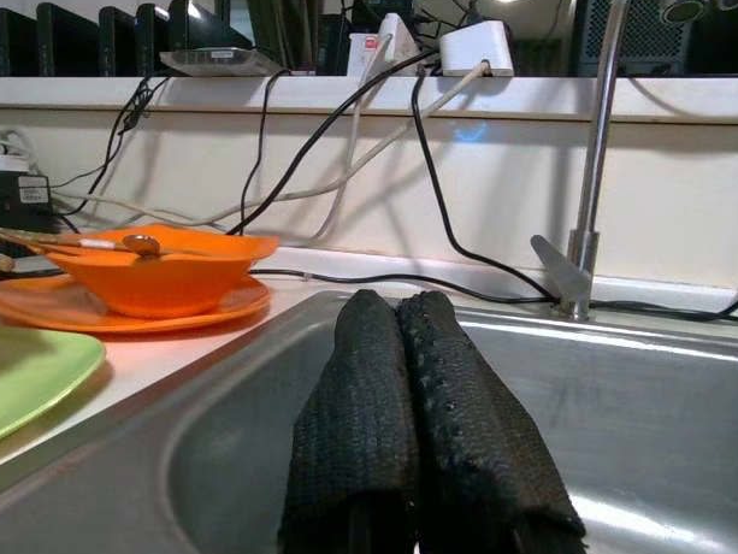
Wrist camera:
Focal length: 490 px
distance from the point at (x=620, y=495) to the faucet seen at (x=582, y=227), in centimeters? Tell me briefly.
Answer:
The distance is about 25.7 cm.
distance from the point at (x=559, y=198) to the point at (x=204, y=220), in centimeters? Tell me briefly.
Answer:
The distance is about 43.2 cm.
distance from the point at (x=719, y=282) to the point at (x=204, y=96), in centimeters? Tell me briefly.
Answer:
The distance is about 62.5 cm.
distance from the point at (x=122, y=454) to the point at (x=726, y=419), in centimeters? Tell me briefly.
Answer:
The distance is about 47.4 cm.
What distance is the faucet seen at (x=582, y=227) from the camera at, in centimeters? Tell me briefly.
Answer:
It's 48.1 cm away.
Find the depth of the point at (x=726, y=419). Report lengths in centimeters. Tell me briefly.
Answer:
It's roughly 42.9 cm from the lens.
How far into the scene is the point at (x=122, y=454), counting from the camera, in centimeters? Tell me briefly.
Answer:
Roughly 21.4 cm.
